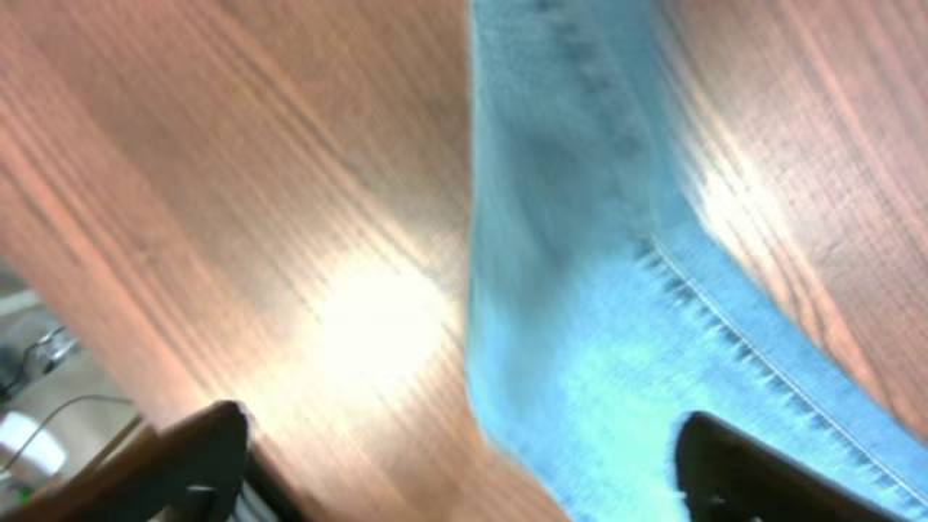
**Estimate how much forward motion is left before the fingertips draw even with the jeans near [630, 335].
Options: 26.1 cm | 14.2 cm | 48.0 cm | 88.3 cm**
14.2 cm

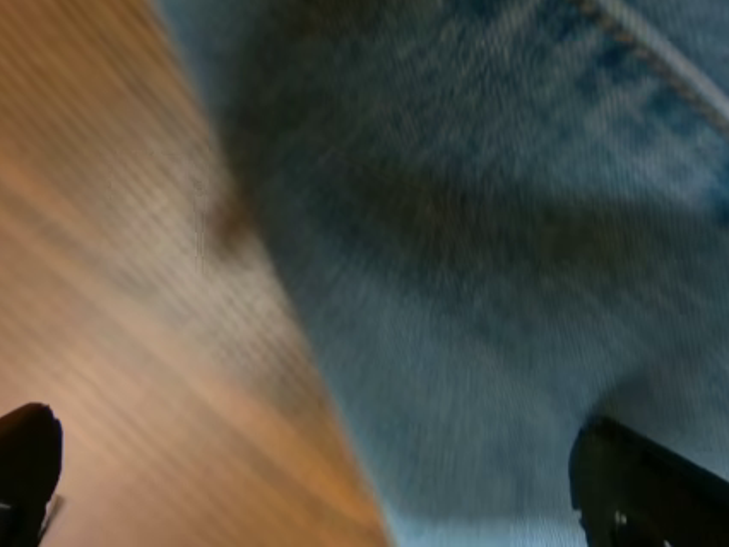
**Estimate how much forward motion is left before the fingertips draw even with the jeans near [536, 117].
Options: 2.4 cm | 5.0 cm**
2.4 cm

